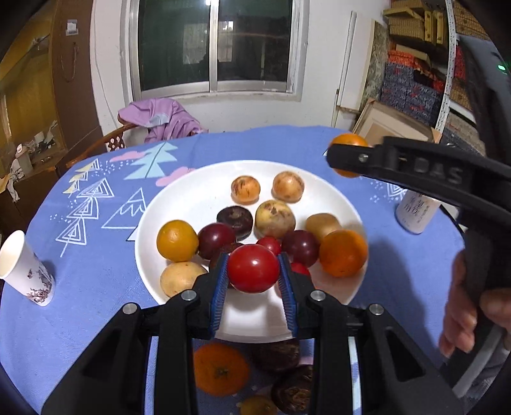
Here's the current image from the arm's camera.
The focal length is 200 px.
camera-nearest of the purple garment @ (163, 119) and the red tomato @ (252, 268) - The red tomato.
the red tomato @ (252, 268) width - 0.029 m.
Euclidean the red tomato @ (252, 268)–the white plate @ (198, 194) - 0.190 m.
